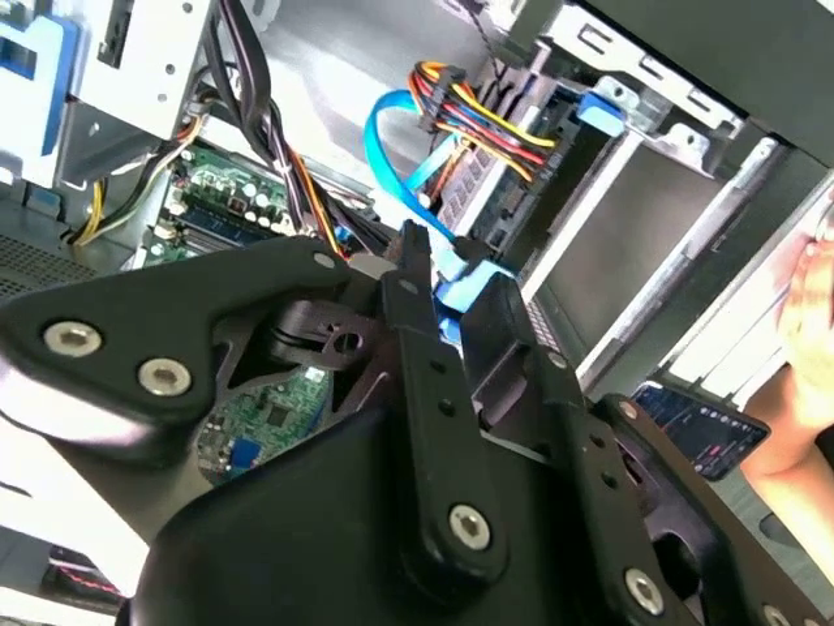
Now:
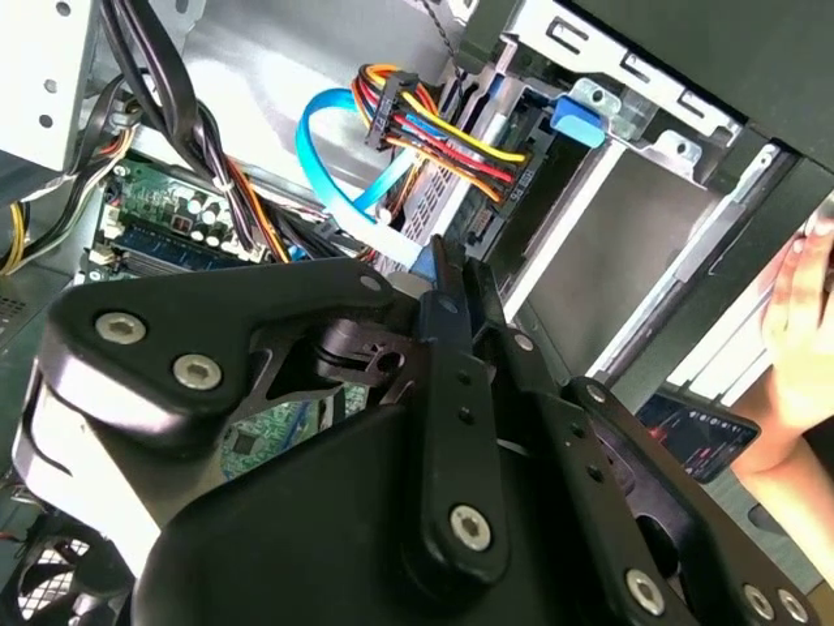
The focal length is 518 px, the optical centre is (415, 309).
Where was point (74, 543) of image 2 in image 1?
hidden
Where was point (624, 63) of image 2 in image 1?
[642, 63]
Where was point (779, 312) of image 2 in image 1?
[794, 313]
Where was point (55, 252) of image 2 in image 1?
[122, 227]
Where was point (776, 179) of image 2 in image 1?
[773, 168]
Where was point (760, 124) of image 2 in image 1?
[759, 119]
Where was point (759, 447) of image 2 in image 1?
[769, 448]
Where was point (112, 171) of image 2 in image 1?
[180, 155]
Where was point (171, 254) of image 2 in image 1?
[228, 231]
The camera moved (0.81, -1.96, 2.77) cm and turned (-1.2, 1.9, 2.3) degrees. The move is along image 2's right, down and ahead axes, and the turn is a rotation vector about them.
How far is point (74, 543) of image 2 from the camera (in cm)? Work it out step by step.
Same point in image 1: hidden, so can't triangulate
Depth ~ 33.4 cm
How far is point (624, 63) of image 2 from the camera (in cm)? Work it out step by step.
Same point in image 1: (642, 63)
Lens distortion: small
Without the rotation = (642, 63) rotated by (1.2, -1.9, -2.3) degrees = (614, 44)
Shift in y = 44 - 63 = -19 px
Pixels from centre = 44 - 309 = -265 px
Depth = (focal length * move down - pixels from centre * move ahead) / shift = (518 * (-1.96) - (-265) * 2.77) / (-19) = (-1015.28 - (-734.05)) / (-19) = -281.23 / (-19) = 14.8 cm
